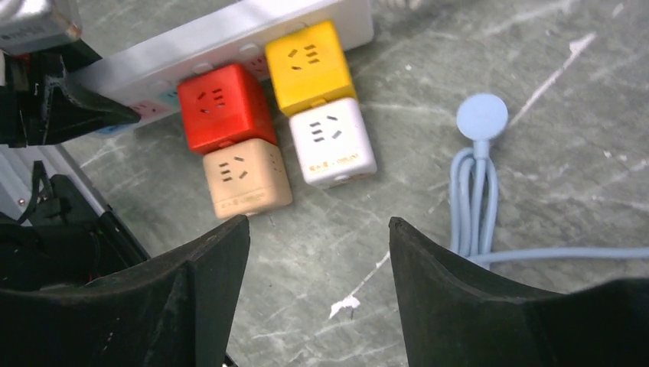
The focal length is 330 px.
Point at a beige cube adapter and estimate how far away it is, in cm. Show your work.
Location: (244, 167)
Edge pixels: (237, 144), (256, 213)
Span in the image = √((256 − 237)² + (213 − 144)²) = 72 px
Actual span ≈ 6.0 cm
Distance from the camera = focal length × actual span ÷ span in the image = 330 × 6.0 ÷ 72 = 27.5 cm
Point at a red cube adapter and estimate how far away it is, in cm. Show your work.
Location: (226, 112)
Edge pixels: (183, 122), (266, 101)
Span in the image = √((266 − 183)² + (122 − 101)²) = 86 px
Actual span ≈ 7.4 cm
Distance from the camera = focal length × actual span ÷ span in the image = 330 × 7.4 ÷ 86 = 28.4 cm
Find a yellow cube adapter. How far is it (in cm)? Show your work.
Location: (304, 55)
Edge pixels: (298, 31), (318, 105)
Span in the image = √((318 − 298)² + (105 − 31)²) = 77 px
Actual span ≈ 6.2 cm
Distance from the camera = focal length × actual span ÷ span in the image = 330 × 6.2 ÷ 77 = 26.6 cm
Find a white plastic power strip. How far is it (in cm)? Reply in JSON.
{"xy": [136, 76], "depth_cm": 26.9}
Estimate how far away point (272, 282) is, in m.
0.32
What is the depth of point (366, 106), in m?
0.31
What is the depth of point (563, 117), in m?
0.27
